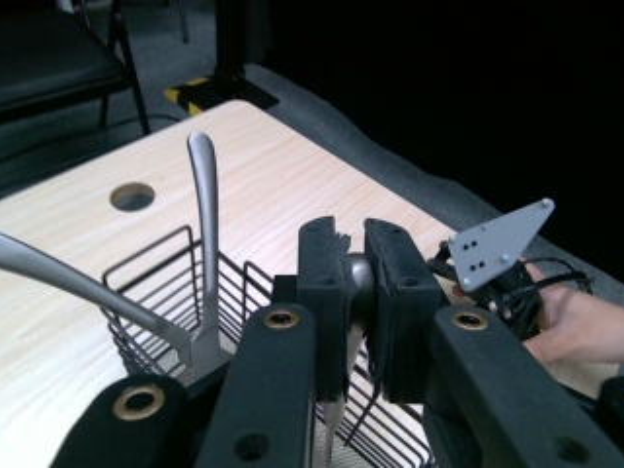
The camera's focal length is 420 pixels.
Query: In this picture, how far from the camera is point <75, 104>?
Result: 1.03 m
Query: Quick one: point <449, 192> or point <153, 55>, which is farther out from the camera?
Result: point <153, 55>
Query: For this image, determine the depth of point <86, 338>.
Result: 0.37 m
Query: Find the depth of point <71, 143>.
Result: 1.43 m
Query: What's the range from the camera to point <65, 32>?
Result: 1.11 m
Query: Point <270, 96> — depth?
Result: 1.66 m
